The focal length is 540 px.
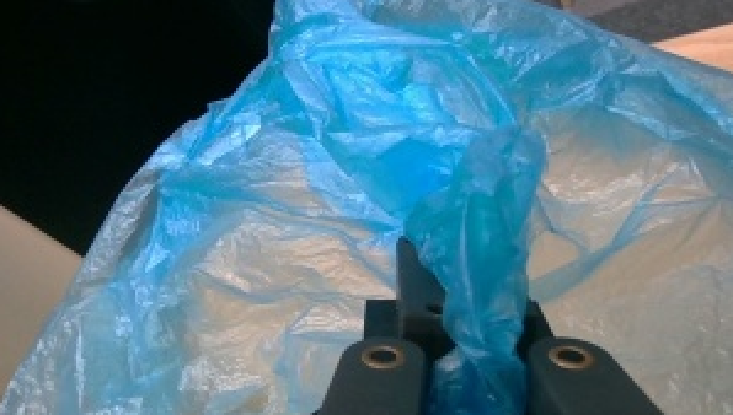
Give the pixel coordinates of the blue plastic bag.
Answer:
[370,236]

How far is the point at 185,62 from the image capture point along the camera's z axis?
4.927ft

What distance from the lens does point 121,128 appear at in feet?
4.655

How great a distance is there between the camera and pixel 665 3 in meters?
1.276

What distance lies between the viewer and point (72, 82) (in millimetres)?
1339

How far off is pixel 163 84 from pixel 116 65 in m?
0.119

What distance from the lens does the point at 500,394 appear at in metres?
0.076

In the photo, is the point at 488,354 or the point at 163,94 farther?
the point at 163,94

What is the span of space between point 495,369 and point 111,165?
1.496 metres

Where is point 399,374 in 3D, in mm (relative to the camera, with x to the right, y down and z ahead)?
(4, 22, 70)

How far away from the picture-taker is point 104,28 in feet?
4.498

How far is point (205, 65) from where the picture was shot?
5.040 feet

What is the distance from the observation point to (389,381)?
0.069 m

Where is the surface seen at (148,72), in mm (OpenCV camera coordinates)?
(-566, -351, 1445)

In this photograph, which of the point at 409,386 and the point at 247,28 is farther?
the point at 247,28

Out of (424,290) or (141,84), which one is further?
(141,84)

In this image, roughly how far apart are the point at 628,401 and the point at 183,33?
1597 mm

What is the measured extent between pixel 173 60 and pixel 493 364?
5.106ft
